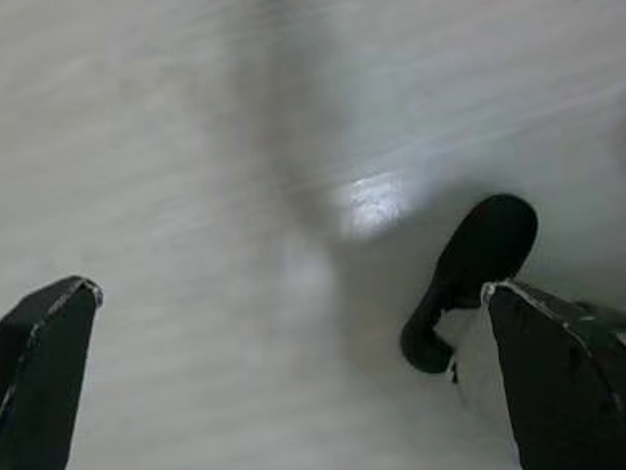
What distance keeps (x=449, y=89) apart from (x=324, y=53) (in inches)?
5.20

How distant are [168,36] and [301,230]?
256 millimetres

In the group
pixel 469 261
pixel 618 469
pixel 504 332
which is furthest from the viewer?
pixel 469 261

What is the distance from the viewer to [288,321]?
2.349 feet

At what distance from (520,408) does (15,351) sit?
0.07m

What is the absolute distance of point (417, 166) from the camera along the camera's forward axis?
2.264 feet

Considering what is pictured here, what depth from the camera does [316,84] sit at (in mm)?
688

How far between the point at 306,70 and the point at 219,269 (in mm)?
233

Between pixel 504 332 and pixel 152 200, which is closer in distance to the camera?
pixel 504 332

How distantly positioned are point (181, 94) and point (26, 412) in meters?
0.66

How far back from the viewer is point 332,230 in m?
0.70

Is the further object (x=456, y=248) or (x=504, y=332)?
(x=456, y=248)

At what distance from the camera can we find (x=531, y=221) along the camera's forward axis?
0.65 m

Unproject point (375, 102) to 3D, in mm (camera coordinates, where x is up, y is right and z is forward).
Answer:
(137, 64, 686)

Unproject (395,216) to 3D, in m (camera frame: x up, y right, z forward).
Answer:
(0.019, 0.084, 0.693)

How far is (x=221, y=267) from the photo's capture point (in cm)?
71.7

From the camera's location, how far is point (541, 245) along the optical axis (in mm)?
677

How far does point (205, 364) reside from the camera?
732 mm

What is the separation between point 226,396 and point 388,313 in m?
0.20

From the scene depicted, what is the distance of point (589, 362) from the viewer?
8.4 cm

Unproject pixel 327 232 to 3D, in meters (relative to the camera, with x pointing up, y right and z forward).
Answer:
(0.003, 0.015, 0.703)

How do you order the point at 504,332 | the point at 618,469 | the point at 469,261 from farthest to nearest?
the point at 469,261 > the point at 504,332 > the point at 618,469

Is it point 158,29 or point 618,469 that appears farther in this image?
point 158,29
